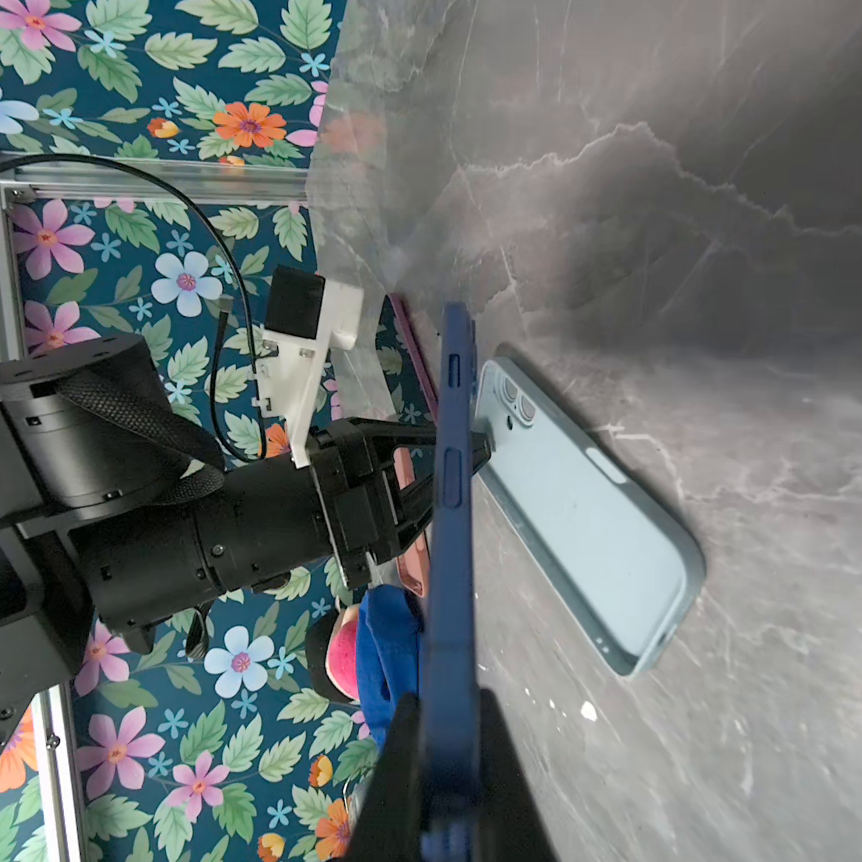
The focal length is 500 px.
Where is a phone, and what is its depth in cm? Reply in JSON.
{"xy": [615, 554], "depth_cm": 21.7}
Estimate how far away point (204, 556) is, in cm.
23.1
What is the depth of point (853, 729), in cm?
13.8
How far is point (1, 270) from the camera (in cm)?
60.4
